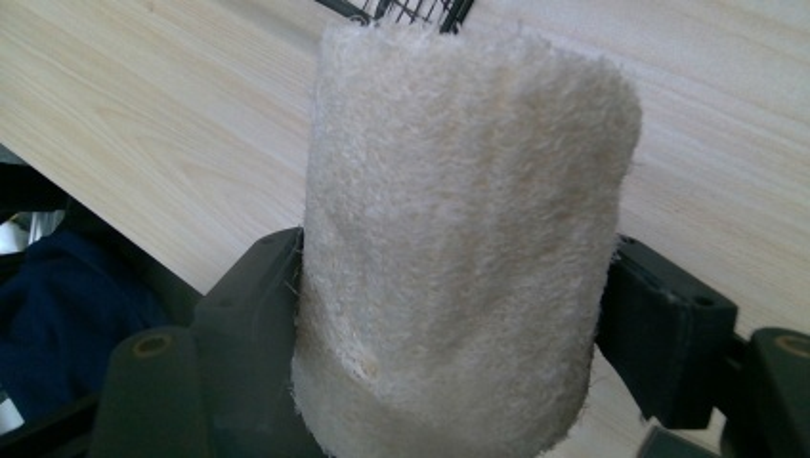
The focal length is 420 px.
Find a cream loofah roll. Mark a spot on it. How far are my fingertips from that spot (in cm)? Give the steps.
Where the fingertips would meet: pixel (437, 252), depth ≈ 11.2 cm
Cream loofah roll: pixel (476, 132), depth ≈ 5.7 cm
Forward = object depth - fingertip depth = 5.7 - 11.2 = -5.5 cm
Right of the fingertips ≈ 0.1 cm
Down from the fingertips ≈ -2.0 cm
Straight-line distance = sqrt(forward^2 + right^2 + down^2) = sqrt((-5.5)^2 + 0.1^2 + (-2.0)^2) = 5.9 cm
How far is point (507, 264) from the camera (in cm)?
6.4
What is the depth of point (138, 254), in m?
0.375
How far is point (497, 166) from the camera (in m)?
0.059
